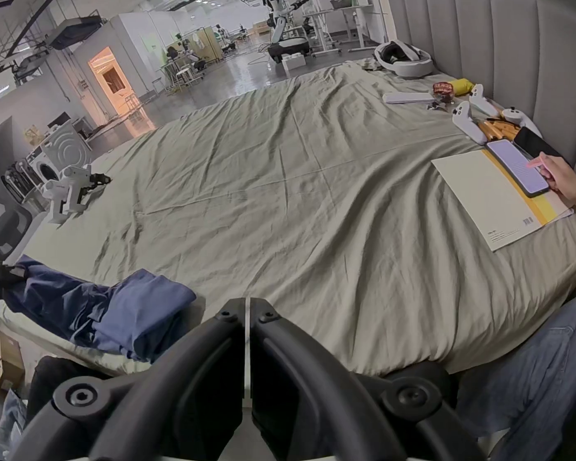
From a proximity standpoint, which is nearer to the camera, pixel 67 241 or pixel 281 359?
pixel 281 359

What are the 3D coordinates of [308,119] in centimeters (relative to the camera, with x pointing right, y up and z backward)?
(6.6, 30.7, -60.9)

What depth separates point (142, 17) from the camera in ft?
13.577

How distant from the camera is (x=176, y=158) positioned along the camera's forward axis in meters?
0.678

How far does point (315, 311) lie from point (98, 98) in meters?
8.712

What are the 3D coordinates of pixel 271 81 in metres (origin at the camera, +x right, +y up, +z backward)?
(-0.170, 2.062, -2.836)

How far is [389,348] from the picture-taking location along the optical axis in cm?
23.6

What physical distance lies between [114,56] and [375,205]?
826.9 cm

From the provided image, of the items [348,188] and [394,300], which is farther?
[348,188]

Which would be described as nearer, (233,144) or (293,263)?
(293,263)

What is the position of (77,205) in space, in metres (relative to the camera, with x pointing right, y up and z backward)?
(-0.798, 0.077, -0.646)

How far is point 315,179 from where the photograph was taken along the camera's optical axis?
44.0cm

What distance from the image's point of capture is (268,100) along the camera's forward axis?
80.2 centimetres

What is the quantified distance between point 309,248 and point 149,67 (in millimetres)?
7732

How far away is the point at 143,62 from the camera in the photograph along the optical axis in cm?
470.5

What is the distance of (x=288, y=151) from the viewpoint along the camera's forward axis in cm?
52.7

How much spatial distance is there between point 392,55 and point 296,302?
98.7cm

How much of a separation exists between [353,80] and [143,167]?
0.843 metres

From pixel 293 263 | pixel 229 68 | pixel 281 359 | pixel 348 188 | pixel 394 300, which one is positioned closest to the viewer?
pixel 281 359

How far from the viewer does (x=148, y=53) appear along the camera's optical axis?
15.649 ft

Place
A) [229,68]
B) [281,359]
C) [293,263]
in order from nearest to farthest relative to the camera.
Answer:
[281,359]
[293,263]
[229,68]

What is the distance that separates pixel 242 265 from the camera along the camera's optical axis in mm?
355

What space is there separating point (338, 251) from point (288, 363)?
0.272 m
